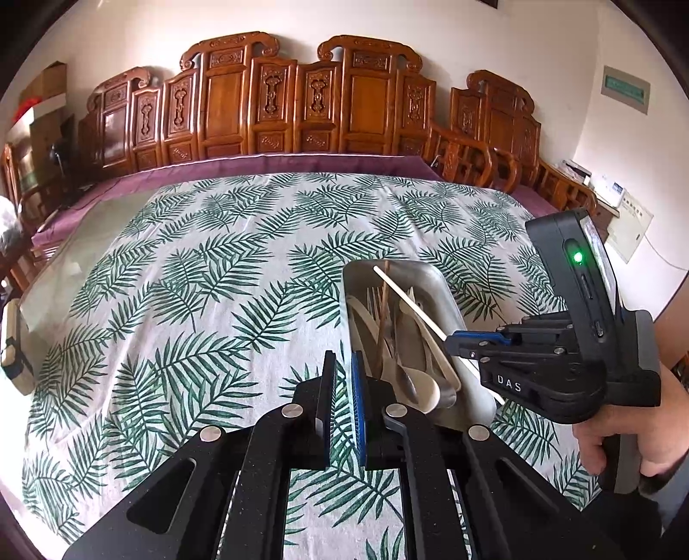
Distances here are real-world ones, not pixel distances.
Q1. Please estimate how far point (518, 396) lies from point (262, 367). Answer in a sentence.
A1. The distance from point (518, 396) to point (262, 367) is 228 millimetres.

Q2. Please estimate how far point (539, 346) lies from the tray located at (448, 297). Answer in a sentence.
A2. The distance from point (539, 346) to the tray located at (448, 297) is 148 millimetres.

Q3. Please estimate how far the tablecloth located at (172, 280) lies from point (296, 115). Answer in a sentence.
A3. The distance from the tablecloth located at (172, 280) to point (296, 115) is 1075 millimetres.

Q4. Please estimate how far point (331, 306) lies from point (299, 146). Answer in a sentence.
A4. The distance from point (331, 306) to point (299, 146) is 1095 millimetres.

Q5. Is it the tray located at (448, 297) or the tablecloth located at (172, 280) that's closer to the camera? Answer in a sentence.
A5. Comparing the tray located at (448, 297) with the tablecloth located at (172, 280), the nearer to the camera is the tray.

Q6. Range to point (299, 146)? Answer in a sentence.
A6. Relative to the camera, point (299, 146) sits at a depth of 1121 millimetres.

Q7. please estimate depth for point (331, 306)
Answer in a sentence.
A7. Relative to the camera, point (331, 306) sits at a depth of 322 millimetres.

